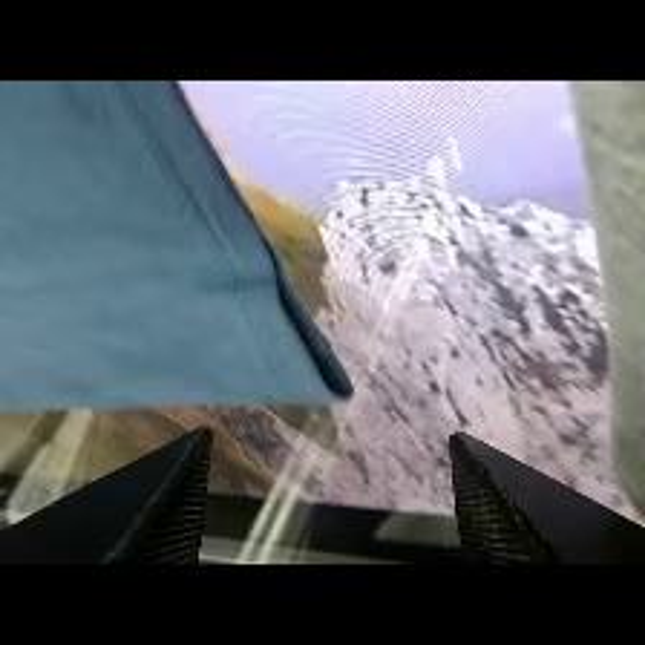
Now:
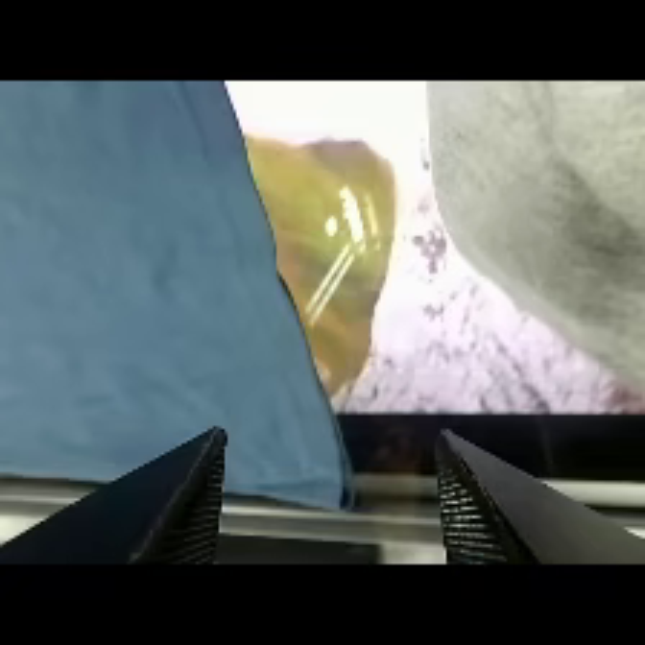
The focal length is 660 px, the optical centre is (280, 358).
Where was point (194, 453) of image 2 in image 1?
on the gripper
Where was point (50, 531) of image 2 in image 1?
on the gripper
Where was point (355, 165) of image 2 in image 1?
moved
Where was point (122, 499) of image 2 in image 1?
on the gripper
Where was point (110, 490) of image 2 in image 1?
on the gripper
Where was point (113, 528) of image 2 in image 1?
on the gripper
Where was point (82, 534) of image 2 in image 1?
on the gripper
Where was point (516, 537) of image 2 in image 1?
on the gripper
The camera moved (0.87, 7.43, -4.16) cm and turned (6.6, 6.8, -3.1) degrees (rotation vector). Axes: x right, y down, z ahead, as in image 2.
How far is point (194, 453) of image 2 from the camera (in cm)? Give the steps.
Same point in image 1: it moves with the camera, so can't triangulate
Depth ≈ 15.4 cm
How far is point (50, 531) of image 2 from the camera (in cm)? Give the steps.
Same point in image 1: it moves with the camera, so can't triangulate
Depth ≈ 11.3 cm
